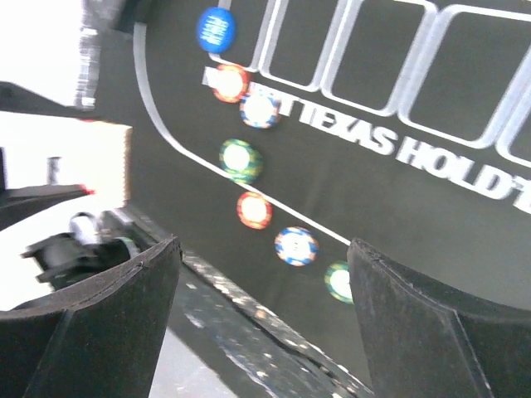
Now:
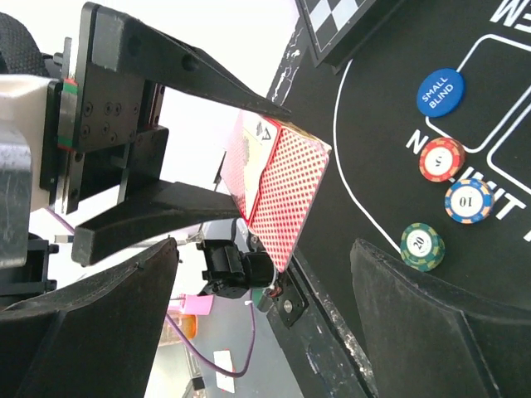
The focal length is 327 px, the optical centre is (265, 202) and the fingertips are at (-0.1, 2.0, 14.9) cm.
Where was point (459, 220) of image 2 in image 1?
[258, 127]
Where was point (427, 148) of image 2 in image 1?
[219, 79]
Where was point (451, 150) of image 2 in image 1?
[238, 74]
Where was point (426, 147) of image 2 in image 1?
[218, 78]
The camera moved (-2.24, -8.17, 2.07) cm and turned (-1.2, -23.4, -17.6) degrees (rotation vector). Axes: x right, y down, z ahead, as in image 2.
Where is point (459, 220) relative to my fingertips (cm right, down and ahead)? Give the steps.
In image 1: (258, 127)
Lens distortion: small
With the camera's turn undone = (258, 127) rotated by (1.2, 23.4, 17.6) degrees = (424, 136)
Disparity in y = 136 - 220 = -84 px
Pixels from centre = 136 - 202 = -66 px
Depth = (focal length · move down - pixels from centre · move ahead) / disparity = (327 · (-8.17) - (-66) · 2.07) / (-84) = (-2671.59 - (-136.62)) / (-84) = -2534.97 / (-84) = 30.2 cm
Right of the camera = (x - centre x) · depth / focal length = (459 - 265) · 30.2 / 327 = 17.9 cm
Down from the camera = (y - centre y) · depth / focal length = (220 - 202) · 30.2 / 327 = 1.7 cm
From the fingertips = (right, down, depth) - fingertips = (17.9, 1.7, 30.2) - (-0.1, 2.0, 14.9) = (18.0, -0.3, 15.3) cm
Between the fingers? no
